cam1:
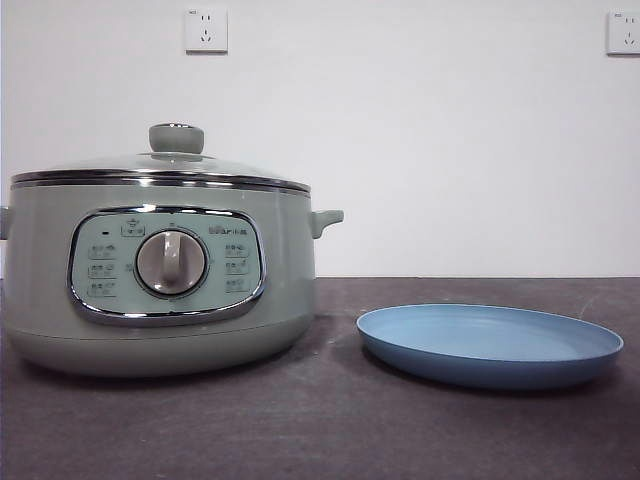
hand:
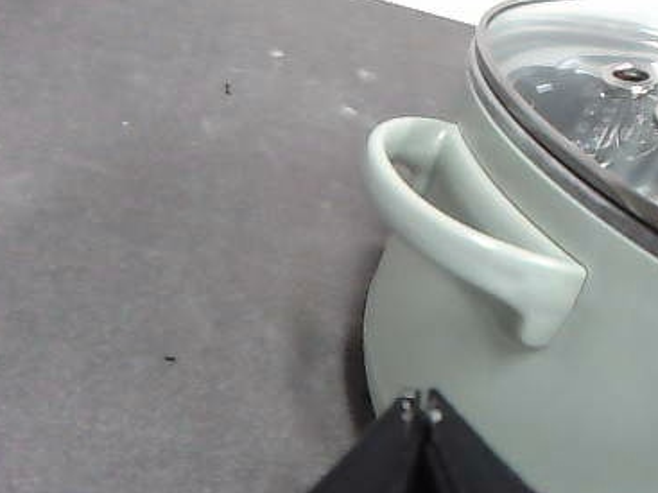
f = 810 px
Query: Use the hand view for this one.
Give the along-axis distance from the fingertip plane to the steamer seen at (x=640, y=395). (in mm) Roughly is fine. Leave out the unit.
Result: 54
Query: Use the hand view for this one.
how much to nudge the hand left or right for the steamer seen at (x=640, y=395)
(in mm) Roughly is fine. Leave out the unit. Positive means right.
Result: 52
